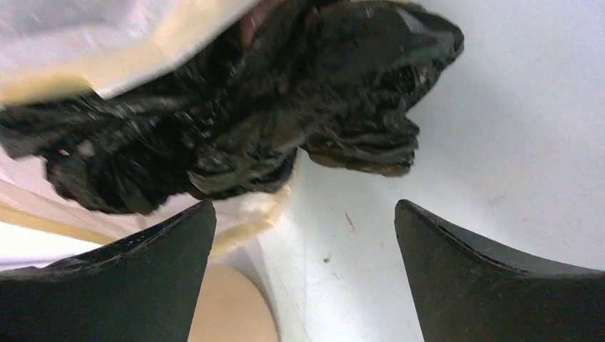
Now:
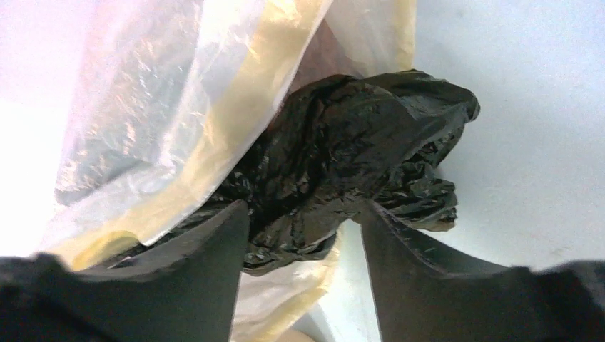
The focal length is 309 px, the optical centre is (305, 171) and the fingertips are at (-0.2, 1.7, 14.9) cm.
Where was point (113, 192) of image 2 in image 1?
[64, 39]
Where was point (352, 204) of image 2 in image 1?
[335, 104]
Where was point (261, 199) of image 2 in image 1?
[229, 104]
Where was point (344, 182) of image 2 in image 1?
[330, 78]
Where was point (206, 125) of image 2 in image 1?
out of view
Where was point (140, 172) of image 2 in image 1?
[100, 25]
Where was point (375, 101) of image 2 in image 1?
[373, 6]
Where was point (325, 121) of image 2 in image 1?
[321, 16]
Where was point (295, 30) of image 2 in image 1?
out of view
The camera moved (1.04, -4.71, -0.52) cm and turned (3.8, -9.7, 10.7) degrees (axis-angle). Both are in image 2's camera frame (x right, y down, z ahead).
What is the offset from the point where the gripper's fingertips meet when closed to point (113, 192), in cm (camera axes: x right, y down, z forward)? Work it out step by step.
Match in image 1: (64, 39)
Lens distortion: small
Corrected for the turn = (64, 39) rotated by (-3.8, 9.7, -10.7) degrees = (127, 111)
Parallax in y = 111 - 192 = -81 px
Pixels from centre = 111 - 171 = -60 px
Depth = (focal length * move down - pixels from centre * move ahead) / parallax = (309 * (-4.71) - (-60) * (-0.52)) / (-81) = (-1455.39 - 31.2) / (-81) = -1486.59 / (-81) = 18.4 cm
Right of the camera = (x - centre x) * depth / focal length = (113 - 305) * 18.4 / 309 = -11.4 cm
Down from the camera = (y - centre y) * depth / focal length = (192 - 171) * 18.4 / 309 = 1.3 cm
From the fingertips = (right, down, depth) - fingertips = (-11.4, 1.3, 18.4) - (-0.2, 1.7, 14.9) = (-11.2, -0.4, 3.5) cm
Would the fingertips close on that exact spot? no
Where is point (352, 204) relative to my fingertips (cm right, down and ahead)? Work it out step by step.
Match in image 1: (335, 104)
Lens distortion: small
Corrected for the turn = (335, 104) rotated by (-3.8, 9.7, -10.7) degrees = (377, 114)
Parallax in y = 114 - 204 = -90 px
Pixels from centre = 114 - 171 = -57 px
Depth = (focal length * move down - pixels from centre * move ahead) / parallax = (309 * (-4.71) - (-57) * (-0.52)) / (-90) = (-1455.39 - 29.64) / (-90) = -1485.03 / (-90) = 16.5 cm
Right of the camera = (x - centre x) * depth / focal length = (352 - 305) * 16.5 / 309 = 2.5 cm
Down from the camera = (y - centre y) * depth / focal length = (204 - 171) * 16.5 / 309 = 1.8 cm
From the fingertips = (right, down, depth) - fingertips = (2.5, 1.8, 16.5) - (-0.2, 1.7, 14.9) = (2.7, 0.1, 1.6) cm
Would the fingertips close on that exact spot? maybe
